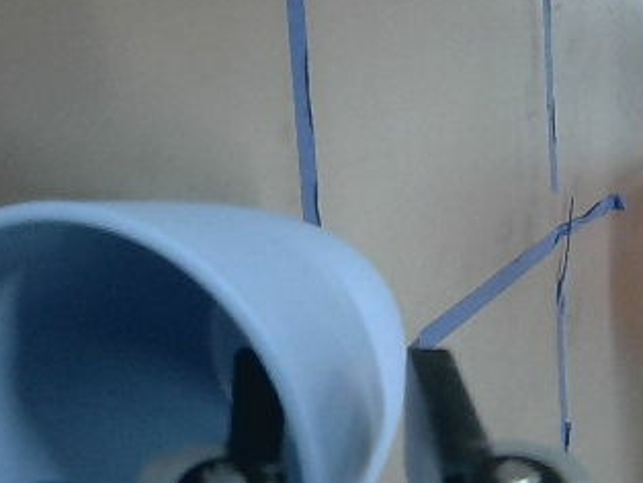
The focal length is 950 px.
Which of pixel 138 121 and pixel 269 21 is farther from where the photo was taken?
pixel 269 21

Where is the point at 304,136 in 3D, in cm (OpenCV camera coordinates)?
(-0.5, -3.2, 29.0)

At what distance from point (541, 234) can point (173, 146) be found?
0.298 meters

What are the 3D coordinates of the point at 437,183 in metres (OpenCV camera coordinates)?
(0.046, -0.023, 0.380)

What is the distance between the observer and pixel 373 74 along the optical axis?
330mm

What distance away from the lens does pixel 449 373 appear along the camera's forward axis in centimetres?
14.9

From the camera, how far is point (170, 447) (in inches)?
8.51

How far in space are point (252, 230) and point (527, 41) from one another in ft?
1.086

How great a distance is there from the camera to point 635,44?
0.665 m

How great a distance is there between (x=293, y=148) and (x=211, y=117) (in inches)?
1.66

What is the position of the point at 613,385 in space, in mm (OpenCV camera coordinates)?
(182, 90, 614)

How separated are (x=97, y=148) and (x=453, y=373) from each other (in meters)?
0.103

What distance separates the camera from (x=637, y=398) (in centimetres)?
66.7

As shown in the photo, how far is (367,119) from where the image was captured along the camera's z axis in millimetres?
326

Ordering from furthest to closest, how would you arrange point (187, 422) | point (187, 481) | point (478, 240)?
point (478, 240)
point (187, 422)
point (187, 481)

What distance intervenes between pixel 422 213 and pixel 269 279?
0.710 ft

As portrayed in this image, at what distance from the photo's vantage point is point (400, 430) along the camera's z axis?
0.342 meters

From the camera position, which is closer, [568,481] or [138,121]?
[568,481]

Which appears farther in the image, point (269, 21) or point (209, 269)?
point (269, 21)

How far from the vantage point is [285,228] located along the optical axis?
0.643 ft

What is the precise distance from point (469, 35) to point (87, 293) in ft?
0.837

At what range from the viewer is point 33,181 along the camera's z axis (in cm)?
19.6

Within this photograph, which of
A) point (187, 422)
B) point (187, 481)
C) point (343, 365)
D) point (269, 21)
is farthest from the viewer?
point (269, 21)
